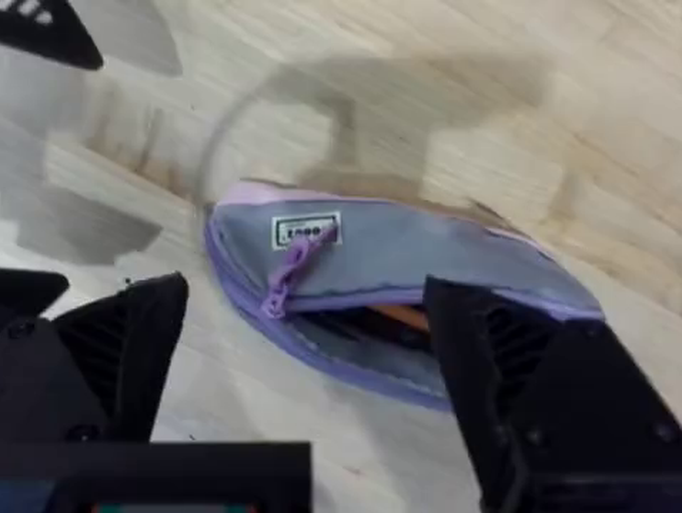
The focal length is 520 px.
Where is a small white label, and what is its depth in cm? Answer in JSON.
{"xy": [294, 226], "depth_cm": 29.4}
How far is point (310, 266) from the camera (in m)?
0.27
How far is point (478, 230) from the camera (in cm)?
29.9
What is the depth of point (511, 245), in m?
0.29
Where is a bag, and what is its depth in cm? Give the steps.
Pixel: (323, 257)
Edge pixels: (376, 390), (418, 208)
Size in pixels = sqrt((418 - 376)**2 + (390 - 208)**2) = 187 px
Real size ~ 10.5 cm
Depth = focal length * real size / size in pixels = 520 * 10.5 / 187 = 29.2 cm
